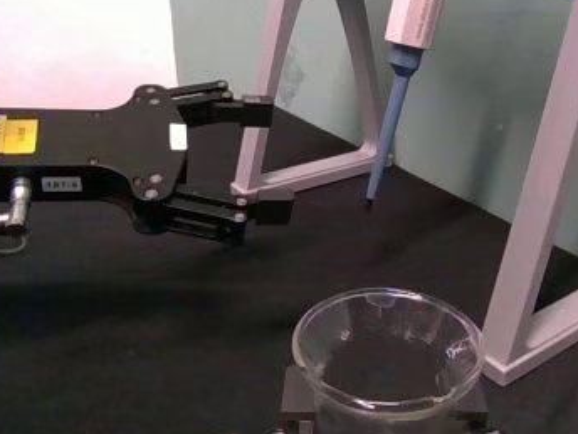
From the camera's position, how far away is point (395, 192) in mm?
585

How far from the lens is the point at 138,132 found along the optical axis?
0.338 meters

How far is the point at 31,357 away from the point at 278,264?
16.7cm

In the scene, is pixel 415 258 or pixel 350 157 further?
pixel 350 157

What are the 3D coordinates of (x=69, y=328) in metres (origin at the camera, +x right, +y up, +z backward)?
(-0.130, -0.066, -0.412)

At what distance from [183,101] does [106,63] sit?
71.9 centimetres

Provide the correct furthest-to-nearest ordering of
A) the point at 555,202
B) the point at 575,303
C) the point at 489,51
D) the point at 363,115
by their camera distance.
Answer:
1. the point at 363,115
2. the point at 489,51
3. the point at 575,303
4. the point at 555,202

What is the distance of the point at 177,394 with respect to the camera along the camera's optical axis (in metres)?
0.356

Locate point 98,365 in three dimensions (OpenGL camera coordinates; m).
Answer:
(-0.104, -0.081, -0.380)

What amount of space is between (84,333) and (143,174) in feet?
0.438

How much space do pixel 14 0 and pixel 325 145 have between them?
0.541 metres

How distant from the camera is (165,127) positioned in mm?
342

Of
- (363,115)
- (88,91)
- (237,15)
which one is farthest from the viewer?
(88,91)

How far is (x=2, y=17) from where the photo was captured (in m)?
0.949

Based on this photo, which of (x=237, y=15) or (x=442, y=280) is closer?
(x=442, y=280)

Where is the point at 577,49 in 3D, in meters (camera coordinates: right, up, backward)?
(0.139, 0.081, -0.304)

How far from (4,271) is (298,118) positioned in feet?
1.289

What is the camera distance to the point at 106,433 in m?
0.334

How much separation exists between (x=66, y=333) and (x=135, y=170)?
0.449 feet

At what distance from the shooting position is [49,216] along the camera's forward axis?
548 millimetres

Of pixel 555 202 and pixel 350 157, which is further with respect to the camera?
pixel 350 157

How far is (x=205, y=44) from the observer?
3.098 ft

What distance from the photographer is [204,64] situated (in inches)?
38.05
